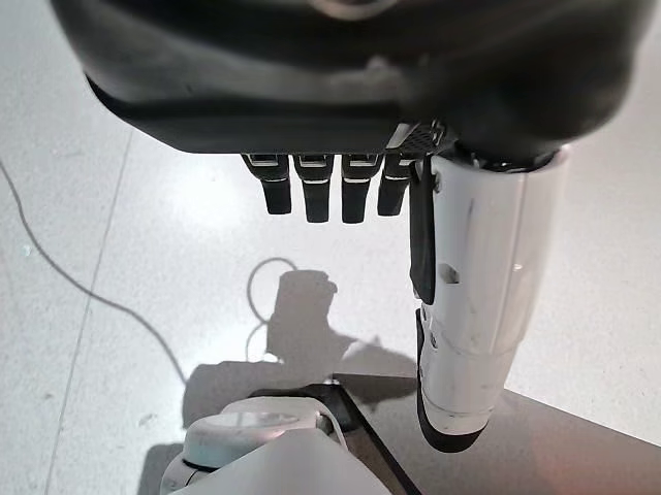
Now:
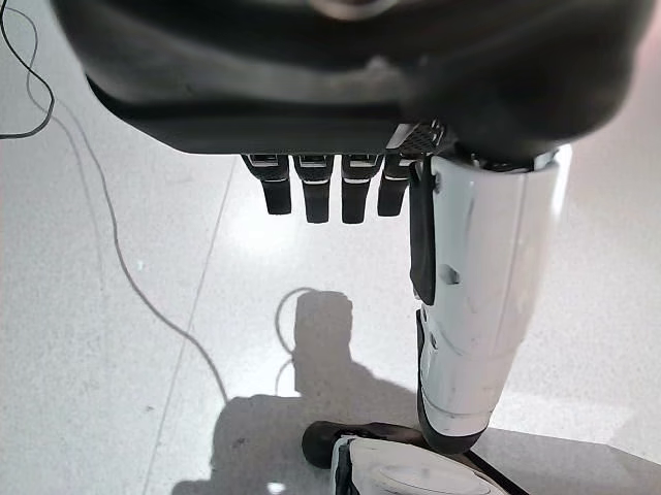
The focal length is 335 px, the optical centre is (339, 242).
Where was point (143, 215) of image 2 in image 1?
[27, 194]
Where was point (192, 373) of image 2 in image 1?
[94, 357]
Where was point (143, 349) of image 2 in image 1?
[37, 337]
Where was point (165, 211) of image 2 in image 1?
[53, 190]
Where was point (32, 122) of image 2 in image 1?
out of view
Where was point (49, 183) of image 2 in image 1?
out of view
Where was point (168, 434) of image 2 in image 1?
[71, 419]
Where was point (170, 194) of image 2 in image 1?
[58, 170]
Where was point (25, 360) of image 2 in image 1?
out of view
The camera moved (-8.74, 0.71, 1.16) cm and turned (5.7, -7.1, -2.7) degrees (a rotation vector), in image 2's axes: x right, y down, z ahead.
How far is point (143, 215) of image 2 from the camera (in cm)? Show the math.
In image 1: (27, 194)
Lens distortion: small
With the camera's turn undone = (27, 194) rotated by (-5.7, 7.1, 2.7) degrees = (101, 219)
Disparity in x = 101 − 143 = -42 px
Pixels from centre = 101 − 339 = -238 px
Depth = (focal length × move right − pixels from centre × move ahead) ÷ disparity = (335 × (-8.74) − (-238) × 1.16) ÷ (-42) = (-2927.9 − (-276.08)) ÷ (-42) = -2651.82 ÷ (-42) = 63.1 cm
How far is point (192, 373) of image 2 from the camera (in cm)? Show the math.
In image 1: (94, 357)
Lens distortion: small
With the camera's turn undone = (94, 357) rotated by (-5.7, 7.1, 2.7) degrees = (140, 374)
Disparity in x = 140 − 192 = -52 px
Pixels from centre = 140 − 339 = -199 px
Depth = (focal length × move right − pixels from centre × move ahead) ÷ disparity = (335 × (-8.74) − (-199) × 1.16) ÷ (-52) = (-2927.9 − (-230.84)) ÷ (-52) = -2697.06 ÷ (-52) = 51.9 cm
